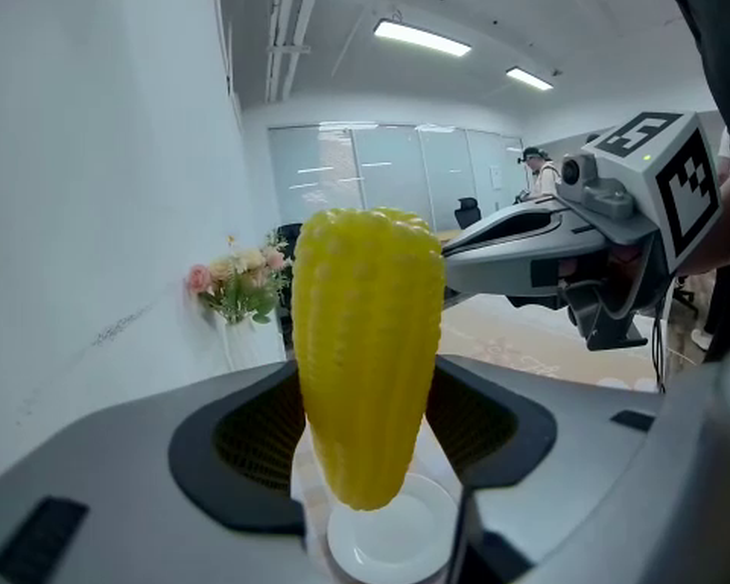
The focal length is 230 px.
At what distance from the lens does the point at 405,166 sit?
9.626 feet

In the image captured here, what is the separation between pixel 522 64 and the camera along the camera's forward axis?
93.50 inches

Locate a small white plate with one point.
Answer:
(393, 548)

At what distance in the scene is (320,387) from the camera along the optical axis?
0.319 ft

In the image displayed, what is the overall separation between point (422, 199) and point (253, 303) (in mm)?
3260

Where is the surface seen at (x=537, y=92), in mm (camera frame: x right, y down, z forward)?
(3763, -4014, 3037)

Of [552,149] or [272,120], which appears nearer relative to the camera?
[272,120]

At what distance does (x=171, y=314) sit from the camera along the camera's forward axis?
234 mm

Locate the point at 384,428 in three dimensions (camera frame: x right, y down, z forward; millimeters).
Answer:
(9, 61, 99)

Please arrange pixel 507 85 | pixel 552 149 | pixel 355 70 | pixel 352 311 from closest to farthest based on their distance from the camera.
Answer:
1. pixel 352 311
2. pixel 355 70
3. pixel 507 85
4. pixel 552 149

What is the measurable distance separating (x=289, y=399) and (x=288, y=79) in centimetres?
286.8

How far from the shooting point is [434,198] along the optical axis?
10.577 feet

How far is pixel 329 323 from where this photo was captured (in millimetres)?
90

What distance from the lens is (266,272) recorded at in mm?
380

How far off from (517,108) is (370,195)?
4.301 m

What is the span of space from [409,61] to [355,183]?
211.8 cm

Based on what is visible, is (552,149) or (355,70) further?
(552,149)

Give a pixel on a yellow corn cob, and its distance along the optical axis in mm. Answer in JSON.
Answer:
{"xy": [367, 349], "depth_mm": 89}

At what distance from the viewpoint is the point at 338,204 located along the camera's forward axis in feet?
8.963
